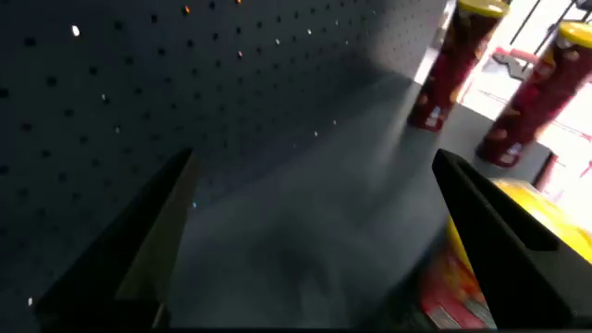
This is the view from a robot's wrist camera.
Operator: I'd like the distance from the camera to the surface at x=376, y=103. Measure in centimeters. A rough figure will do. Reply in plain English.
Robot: 61 centimeters, roughly.
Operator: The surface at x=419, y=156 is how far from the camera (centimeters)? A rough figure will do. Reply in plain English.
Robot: Around 50 centimeters.
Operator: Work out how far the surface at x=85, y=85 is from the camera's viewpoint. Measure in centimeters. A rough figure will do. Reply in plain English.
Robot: 22 centimeters from the camera.
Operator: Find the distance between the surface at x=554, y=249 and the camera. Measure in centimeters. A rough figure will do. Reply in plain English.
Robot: The camera is 8 centimeters from the surface at x=554, y=249.
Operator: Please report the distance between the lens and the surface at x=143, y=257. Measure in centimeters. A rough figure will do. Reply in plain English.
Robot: Looks like 8 centimeters.
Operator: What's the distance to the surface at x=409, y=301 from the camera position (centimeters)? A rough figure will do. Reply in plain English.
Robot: About 33 centimeters.
